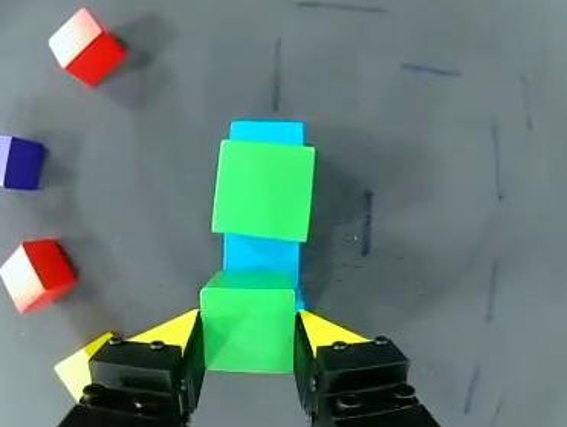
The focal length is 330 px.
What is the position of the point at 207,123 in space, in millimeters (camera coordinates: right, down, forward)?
(-39, -46, 157)

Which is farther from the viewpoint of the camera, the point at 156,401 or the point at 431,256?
the point at 431,256

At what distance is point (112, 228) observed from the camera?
157 mm

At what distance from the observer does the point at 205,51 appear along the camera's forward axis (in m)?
0.157

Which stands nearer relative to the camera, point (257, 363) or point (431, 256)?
point (257, 363)

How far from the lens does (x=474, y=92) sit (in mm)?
156

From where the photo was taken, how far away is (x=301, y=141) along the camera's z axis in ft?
0.409

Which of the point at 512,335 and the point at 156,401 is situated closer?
the point at 156,401

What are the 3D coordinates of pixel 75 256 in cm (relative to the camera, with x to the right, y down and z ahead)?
(-11.9, 2.6, 15.7)

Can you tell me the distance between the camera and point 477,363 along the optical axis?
15.6 cm

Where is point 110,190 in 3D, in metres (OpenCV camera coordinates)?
(-0.093, -0.012, 0.157)

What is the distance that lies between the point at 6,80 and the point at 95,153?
117 millimetres

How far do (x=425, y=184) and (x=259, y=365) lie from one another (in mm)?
119

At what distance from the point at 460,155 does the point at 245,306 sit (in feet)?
0.454

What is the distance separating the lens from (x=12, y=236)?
0.517 feet

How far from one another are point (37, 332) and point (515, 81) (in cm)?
35.3

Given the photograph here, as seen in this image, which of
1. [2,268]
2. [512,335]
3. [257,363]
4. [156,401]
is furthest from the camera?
[512,335]

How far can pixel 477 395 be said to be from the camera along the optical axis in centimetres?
15.6

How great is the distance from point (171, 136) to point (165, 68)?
0.041 m

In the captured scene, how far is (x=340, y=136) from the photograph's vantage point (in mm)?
157

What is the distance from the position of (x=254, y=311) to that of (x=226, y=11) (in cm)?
16.0

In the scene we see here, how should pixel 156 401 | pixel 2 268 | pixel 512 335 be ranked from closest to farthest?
pixel 156 401 → pixel 2 268 → pixel 512 335

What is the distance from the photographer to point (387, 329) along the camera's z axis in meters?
0.156
